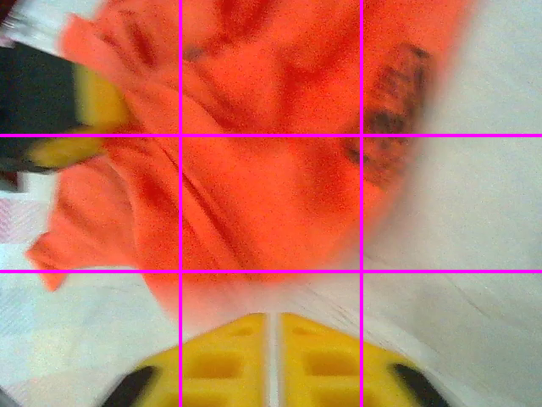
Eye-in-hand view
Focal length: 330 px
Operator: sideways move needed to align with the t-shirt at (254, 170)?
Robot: 0.9 cm to the left
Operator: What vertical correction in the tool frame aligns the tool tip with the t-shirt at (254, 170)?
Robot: 1.2 cm up
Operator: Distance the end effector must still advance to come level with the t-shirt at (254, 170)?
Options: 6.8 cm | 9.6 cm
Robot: 9.6 cm
